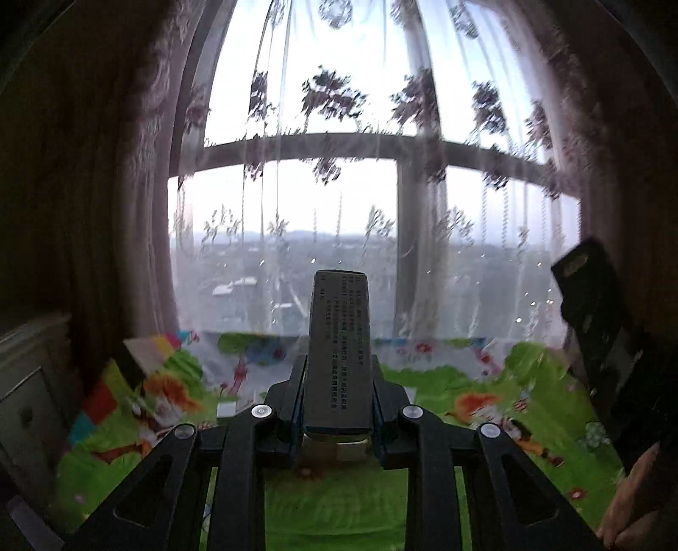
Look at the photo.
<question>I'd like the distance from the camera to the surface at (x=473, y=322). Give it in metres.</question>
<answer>0.68</answer>
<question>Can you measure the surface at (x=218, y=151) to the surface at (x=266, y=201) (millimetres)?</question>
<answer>214</answer>
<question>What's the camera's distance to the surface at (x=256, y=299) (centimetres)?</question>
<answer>67</answer>
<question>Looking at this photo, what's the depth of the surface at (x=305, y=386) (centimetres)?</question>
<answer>9</answer>
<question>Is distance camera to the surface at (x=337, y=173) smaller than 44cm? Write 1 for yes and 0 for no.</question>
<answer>0</answer>
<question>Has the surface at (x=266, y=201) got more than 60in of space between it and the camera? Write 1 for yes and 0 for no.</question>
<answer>0</answer>
